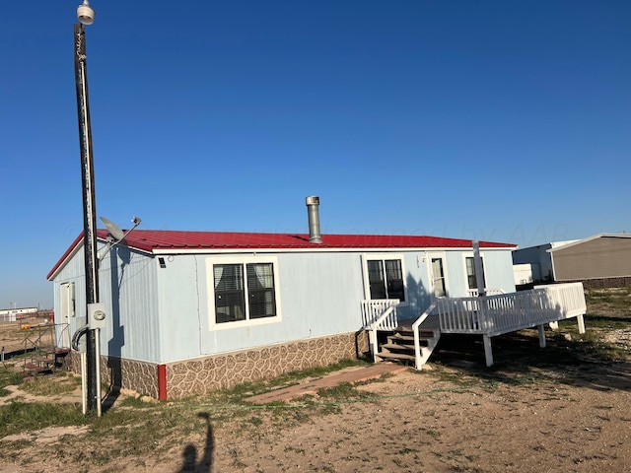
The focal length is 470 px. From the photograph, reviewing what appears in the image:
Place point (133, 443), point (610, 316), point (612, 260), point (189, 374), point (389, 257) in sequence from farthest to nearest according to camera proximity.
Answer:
1. point (612, 260)
2. point (610, 316)
3. point (389, 257)
4. point (189, 374)
5. point (133, 443)

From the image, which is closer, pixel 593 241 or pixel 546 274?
pixel 593 241

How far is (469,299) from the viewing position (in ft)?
34.2

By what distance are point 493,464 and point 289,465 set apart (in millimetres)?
2242

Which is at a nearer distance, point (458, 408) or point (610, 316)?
point (458, 408)

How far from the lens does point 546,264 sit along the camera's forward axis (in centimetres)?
4034

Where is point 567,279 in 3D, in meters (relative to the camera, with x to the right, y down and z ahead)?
(18.94, 3.22, 34.97)

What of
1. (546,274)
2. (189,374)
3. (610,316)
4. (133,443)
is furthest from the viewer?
(546,274)

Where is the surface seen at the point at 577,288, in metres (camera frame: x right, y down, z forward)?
(7.88, 1.56, 13.99)

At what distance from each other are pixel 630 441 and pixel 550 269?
37762mm

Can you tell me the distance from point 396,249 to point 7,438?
9.59 m

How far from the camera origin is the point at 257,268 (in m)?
10.4

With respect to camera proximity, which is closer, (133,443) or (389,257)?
(133,443)

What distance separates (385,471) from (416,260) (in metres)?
9.11

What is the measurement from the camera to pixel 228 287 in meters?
9.89

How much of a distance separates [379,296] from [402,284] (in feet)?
2.98

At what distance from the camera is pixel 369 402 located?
789cm

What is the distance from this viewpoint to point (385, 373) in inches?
390

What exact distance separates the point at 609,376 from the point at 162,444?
7.81 m

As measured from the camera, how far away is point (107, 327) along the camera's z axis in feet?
35.8

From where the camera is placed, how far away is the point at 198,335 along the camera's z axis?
9.34 m

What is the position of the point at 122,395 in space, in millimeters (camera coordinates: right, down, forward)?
(-3993, 3298, 9633)

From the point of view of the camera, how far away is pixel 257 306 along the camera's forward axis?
1030 centimetres
